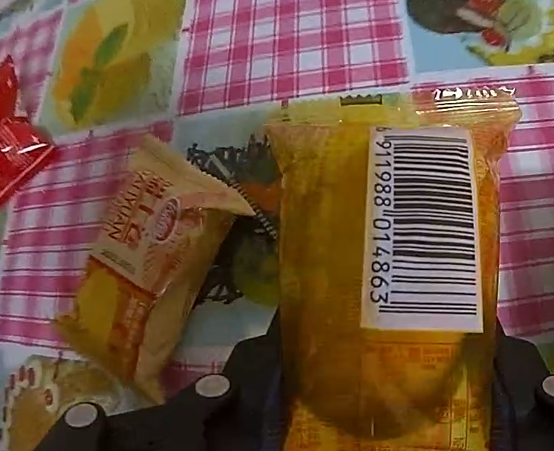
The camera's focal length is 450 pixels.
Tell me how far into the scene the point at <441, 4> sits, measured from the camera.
21.0cm
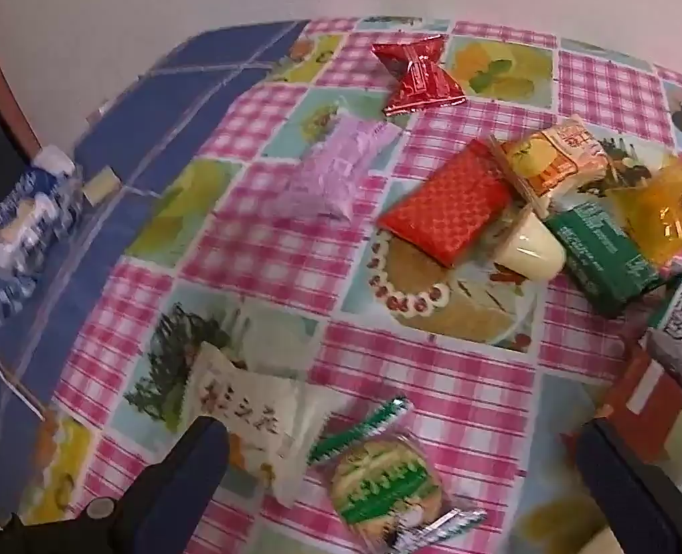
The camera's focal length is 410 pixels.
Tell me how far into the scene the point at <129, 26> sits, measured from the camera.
61.8cm
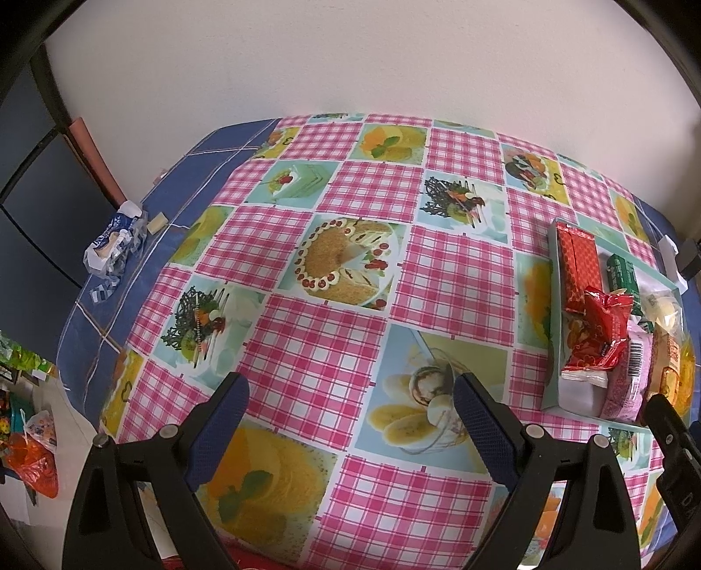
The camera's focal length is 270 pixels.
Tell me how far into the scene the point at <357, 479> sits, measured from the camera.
17.9cm
